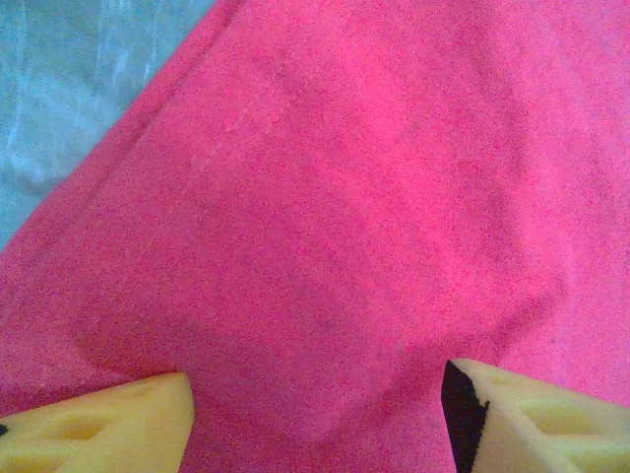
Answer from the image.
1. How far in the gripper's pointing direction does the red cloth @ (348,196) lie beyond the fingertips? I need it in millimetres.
35mm.
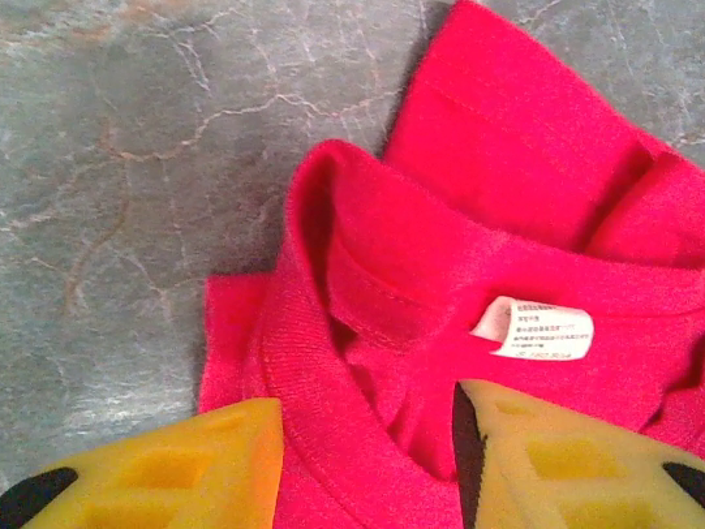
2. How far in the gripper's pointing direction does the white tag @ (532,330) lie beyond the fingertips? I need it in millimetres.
35mm.
